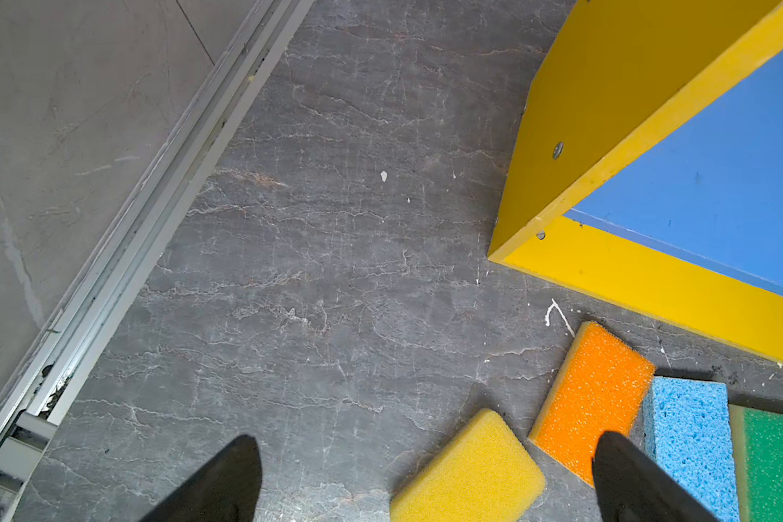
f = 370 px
> How far is it, along the gripper's heading, from the fingertips to the bright green sponge at pixel <776, 452>? [centimetres] Roughly is fine.
15
> Left of the end effector or right of it, where's the bright green sponge at pixel <776, 452>?
right
> what sideways move puts the gripper in line with the orange sponge at pixel <598, 391>? [centimetres] Roughly is fine.
15 to the right
> Whether the thick yellow sponge at pixel <468, 497> is to the gripper's right.
yes
